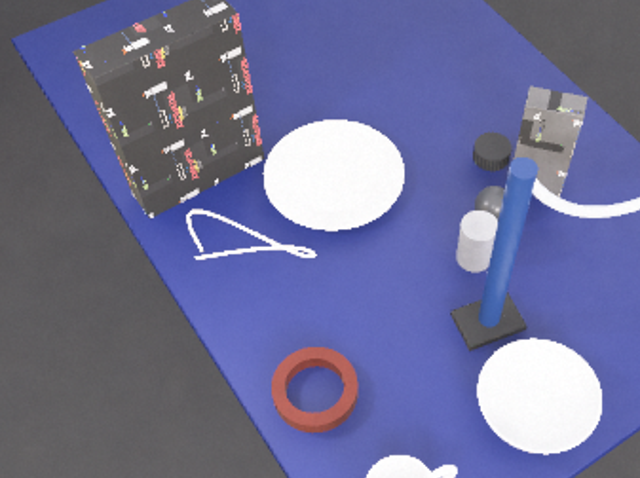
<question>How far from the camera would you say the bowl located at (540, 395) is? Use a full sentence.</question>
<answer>Looking through the camera, the bowl located at (540, 395) is about 103.9 centimetres away.</answer>
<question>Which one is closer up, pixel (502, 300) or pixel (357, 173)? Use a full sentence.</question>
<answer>Looking at pixel (502, 300) and pixel (357, 173), what sits nearer the lens is pixel (502, 300).</answer>
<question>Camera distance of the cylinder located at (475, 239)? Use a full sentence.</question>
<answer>Measured from the camera, the cylinder located at (475, 239) is 109.3 centimetres away.</answer>
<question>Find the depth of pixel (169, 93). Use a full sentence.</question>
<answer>Relative to the camera, pixel (169, 93) sits at a depth of 109.3 centimetres.</answer>
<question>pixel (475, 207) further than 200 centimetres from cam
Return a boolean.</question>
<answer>false</answer>
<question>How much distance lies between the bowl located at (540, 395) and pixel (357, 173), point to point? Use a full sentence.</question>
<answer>The vector from the bowl located at (540, 395) to pixel (357, 173) has a length of 43.8 centimetres.</answer>
